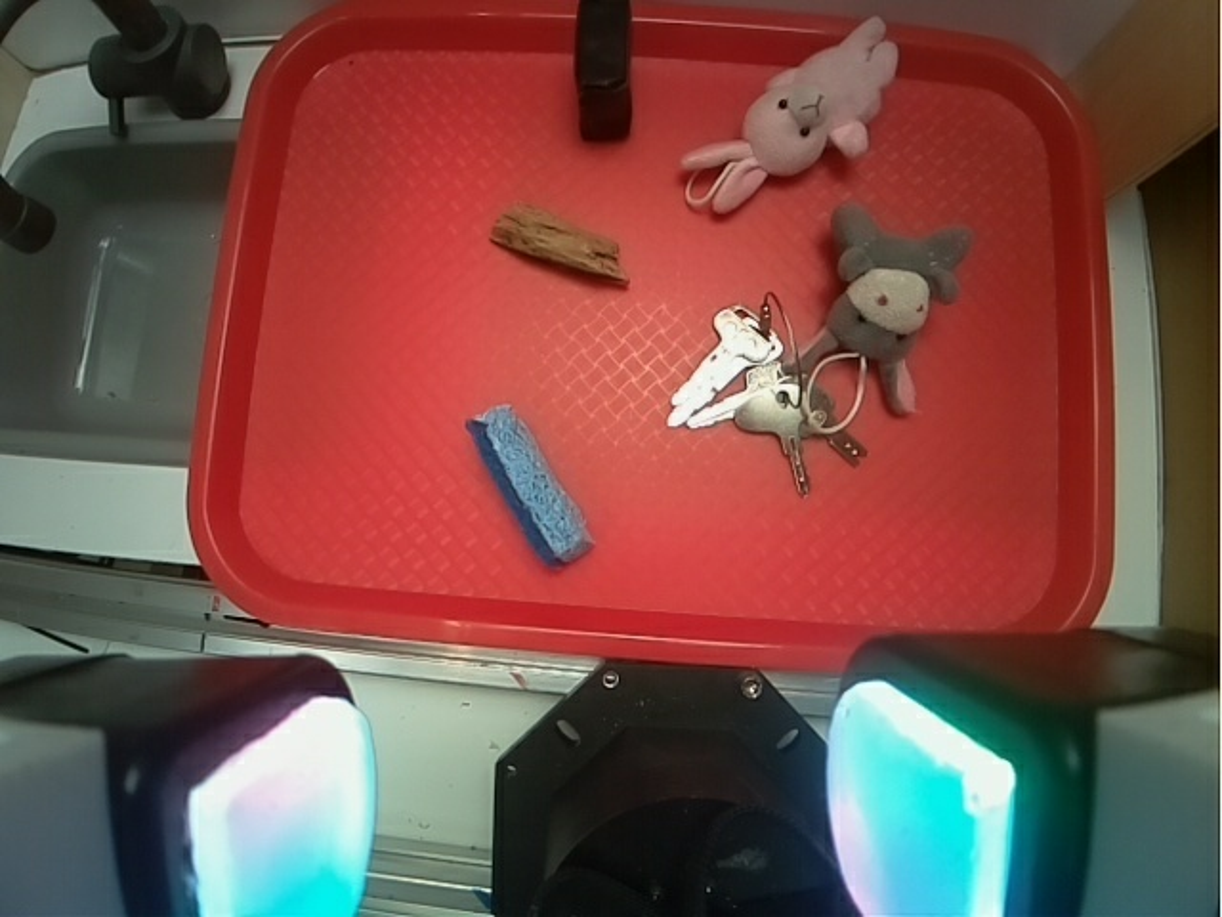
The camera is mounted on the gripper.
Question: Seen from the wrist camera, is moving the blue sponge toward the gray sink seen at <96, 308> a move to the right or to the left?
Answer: left

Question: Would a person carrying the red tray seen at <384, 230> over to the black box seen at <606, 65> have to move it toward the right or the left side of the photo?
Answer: right

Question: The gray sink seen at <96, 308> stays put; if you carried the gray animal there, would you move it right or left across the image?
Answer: left

